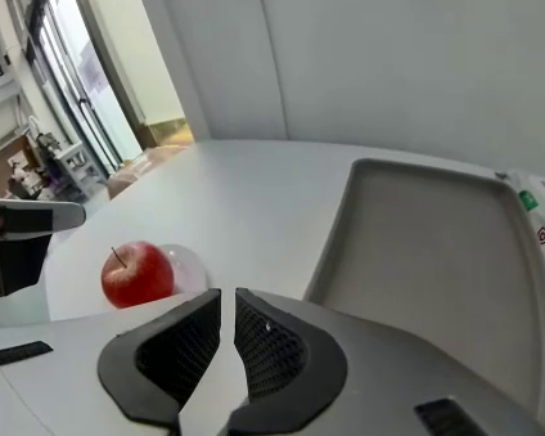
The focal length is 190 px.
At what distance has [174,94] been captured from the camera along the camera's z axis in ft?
3.049

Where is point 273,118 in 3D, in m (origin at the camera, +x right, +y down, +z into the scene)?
(0.011, -0.287, 0.529)

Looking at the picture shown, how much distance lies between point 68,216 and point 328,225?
294 mm

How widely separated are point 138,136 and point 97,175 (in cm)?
170.7

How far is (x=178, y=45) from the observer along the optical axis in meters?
0.407

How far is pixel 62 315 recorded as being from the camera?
6.90 inches

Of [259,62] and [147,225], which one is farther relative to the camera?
[259,62]

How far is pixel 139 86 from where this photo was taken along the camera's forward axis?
96.0 cm

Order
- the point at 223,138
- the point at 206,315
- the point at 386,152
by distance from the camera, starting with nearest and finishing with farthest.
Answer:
1. the point at 206,315
2. the point at 386,152
3. the point at 223,138

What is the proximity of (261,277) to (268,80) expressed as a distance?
489mm

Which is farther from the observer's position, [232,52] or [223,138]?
[223,138]

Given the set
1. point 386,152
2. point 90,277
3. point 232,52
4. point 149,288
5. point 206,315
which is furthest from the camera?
point 232,52

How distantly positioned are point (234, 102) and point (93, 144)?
2.619 metres

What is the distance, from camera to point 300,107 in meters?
0.478

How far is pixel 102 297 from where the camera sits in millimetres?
204

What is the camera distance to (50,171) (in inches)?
68.73

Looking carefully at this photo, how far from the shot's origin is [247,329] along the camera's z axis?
0.319 feet

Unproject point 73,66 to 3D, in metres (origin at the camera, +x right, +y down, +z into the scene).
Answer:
(-1.864, -1.477, 0.900)

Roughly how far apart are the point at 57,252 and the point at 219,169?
444 millimetres

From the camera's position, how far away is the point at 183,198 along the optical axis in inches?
14.19

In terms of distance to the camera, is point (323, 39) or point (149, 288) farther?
point (323, 39)

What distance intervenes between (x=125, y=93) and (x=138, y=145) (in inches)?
19.05

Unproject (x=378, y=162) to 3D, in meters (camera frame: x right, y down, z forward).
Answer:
(0.166, -0.080, 0.286)
